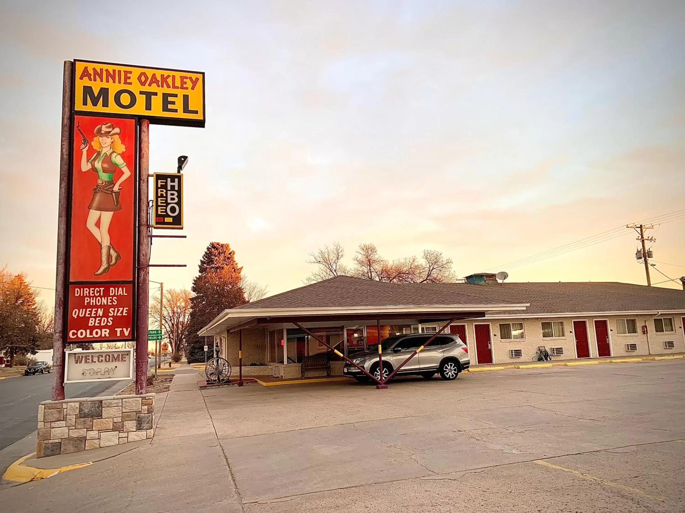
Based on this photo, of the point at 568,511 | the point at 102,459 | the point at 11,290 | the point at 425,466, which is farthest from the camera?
the point at 11,290

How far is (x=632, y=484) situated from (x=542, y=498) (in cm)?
111

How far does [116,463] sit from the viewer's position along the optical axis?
25.5 ft

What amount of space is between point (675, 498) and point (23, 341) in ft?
195

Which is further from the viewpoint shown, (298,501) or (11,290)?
(11,290)

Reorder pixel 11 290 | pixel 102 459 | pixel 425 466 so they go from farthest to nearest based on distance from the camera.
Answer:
1. pixel 11 290
2. pixel 102 459
3. pixel 425 466

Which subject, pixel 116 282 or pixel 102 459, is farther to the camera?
pixel 116 282

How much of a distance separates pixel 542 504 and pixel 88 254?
29.4ft

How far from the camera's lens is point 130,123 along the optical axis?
421 inches

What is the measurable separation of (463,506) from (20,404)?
19264mm

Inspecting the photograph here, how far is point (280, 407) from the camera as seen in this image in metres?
12.9

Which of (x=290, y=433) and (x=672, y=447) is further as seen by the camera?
(x=290, y=433)

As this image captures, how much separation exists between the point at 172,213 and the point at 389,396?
26.1 ft

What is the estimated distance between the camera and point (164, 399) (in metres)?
16.8

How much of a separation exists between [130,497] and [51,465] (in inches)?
117

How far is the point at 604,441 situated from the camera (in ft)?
24.3

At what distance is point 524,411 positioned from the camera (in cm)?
1043

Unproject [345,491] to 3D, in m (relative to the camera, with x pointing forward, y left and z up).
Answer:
(5.62, -0.04, -2.67)

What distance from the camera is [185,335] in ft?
223

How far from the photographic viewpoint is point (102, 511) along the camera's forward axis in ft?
18.1

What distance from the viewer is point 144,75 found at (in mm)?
11023

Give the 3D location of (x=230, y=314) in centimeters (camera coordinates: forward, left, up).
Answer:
(1452, 327, -172)

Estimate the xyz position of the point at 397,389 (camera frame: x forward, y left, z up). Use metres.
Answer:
(16.19, -1.81, -4.35)
